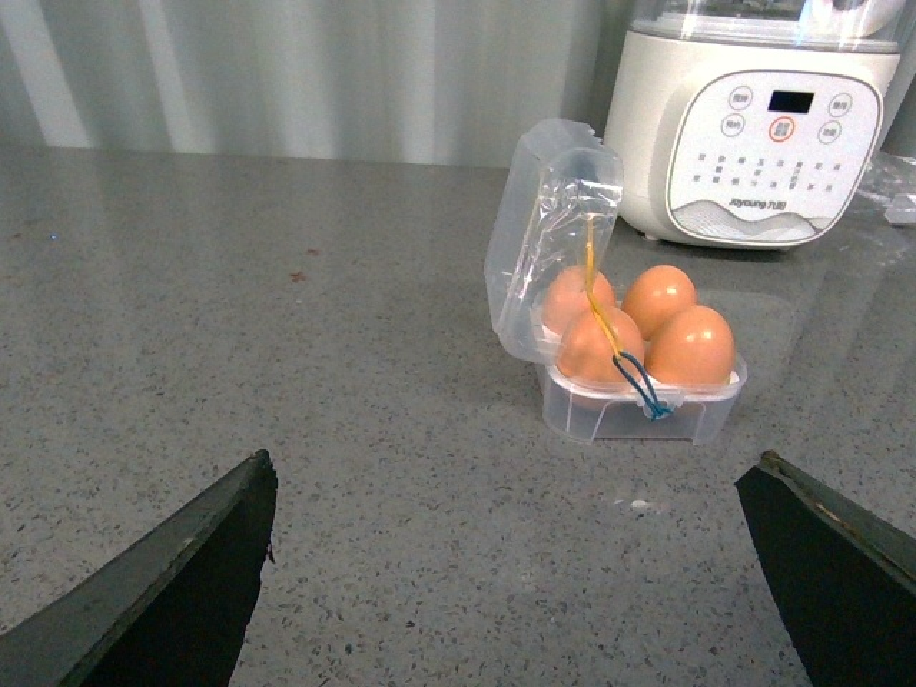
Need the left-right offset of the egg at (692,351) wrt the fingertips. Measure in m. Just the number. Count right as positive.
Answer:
+0.101
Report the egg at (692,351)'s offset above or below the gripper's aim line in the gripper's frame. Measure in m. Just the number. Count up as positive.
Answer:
-0.063
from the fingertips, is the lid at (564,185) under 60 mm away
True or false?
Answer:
false
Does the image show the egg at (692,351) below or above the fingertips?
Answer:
above
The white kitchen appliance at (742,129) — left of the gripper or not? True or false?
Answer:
false
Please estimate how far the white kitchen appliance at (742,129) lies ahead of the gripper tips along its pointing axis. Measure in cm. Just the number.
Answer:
37.5
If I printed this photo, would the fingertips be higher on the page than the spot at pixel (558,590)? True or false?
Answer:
true
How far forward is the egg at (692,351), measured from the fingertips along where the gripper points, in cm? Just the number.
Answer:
15.2
